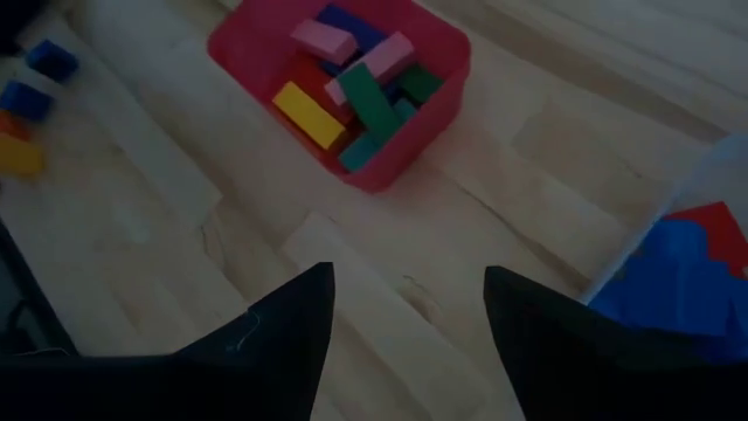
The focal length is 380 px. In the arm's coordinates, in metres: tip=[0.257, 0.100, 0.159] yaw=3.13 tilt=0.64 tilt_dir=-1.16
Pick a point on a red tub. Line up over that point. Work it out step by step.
Red tub: pixel (438, 98)
Where the gripper would land: (461, 289)
Error right in the image ≈ -0.006 m
Error up in the image ≈ 0.121 m
Image right, in the arm's axes = (cos(yaw), sin(yaw)) = (cos(3.13), sin(3.13)) = (-1.000, 0.012)
Image up, in the arm's axes = (-sin(yaw), cos(yaw)) = (-0.012, -1.000)
Move = error right × image right + error up × image up = -0.006 × (-1.000, 0.012) + 0.121 × (-0.012, -1.000) = (0.005, -0.121) m
Goal = tip + move = (0.257, 0.100) + (0.005, -0.121) = (0.262, -0.021) m
Distance to move = √(0.005² + (-0.121)²) = 0.121 m
Lined up before moving (within 0.02 m)? 0.121 ≥ 0.02, so no
